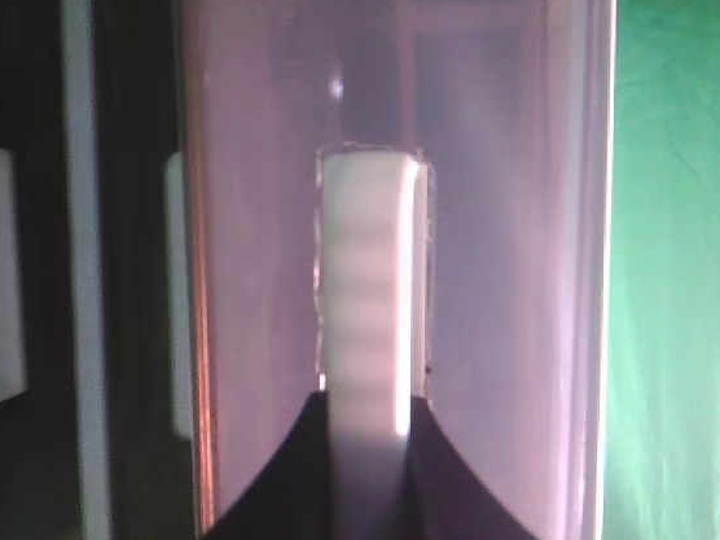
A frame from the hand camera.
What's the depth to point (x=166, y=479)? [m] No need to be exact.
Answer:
0.25 m
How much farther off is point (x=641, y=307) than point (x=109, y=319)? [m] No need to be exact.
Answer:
0.18 m
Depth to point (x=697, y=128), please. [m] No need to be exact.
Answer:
0.41 m
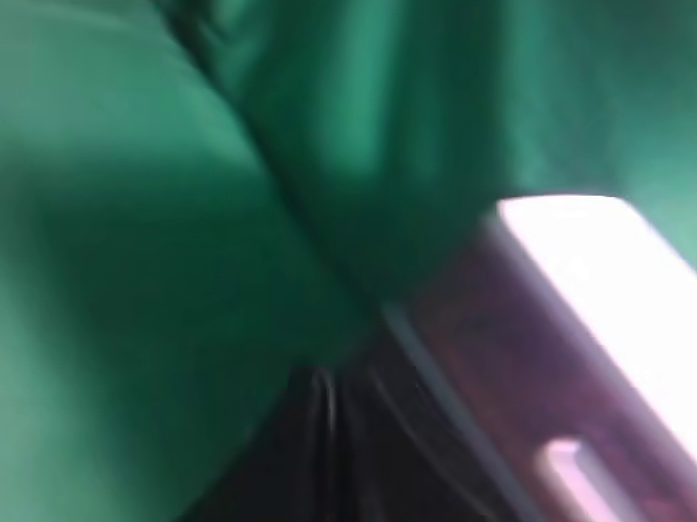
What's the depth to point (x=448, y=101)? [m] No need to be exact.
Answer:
0.65 m
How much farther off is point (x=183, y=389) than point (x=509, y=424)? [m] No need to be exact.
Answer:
0.13 m
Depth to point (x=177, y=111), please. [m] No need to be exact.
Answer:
0.78 m
